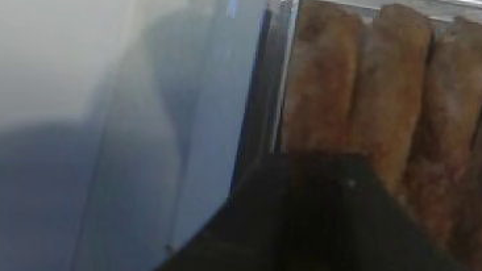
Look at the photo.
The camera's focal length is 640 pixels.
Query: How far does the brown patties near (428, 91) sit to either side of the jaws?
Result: right: 3.0 cm
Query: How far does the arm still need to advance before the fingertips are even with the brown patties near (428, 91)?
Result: 4.5 cm
